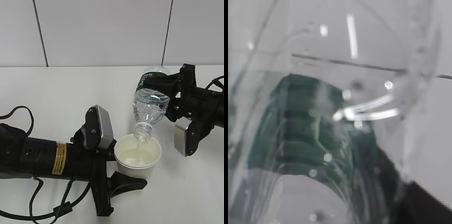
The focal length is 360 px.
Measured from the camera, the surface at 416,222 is 3.1 in away.
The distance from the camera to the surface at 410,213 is 3.2 in.
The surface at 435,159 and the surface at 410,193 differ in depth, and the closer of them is the surface at 410,193.
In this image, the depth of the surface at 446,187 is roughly 13.7 in.
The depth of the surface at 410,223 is 3.1 in.
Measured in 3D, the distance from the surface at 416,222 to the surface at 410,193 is 0.6 in.
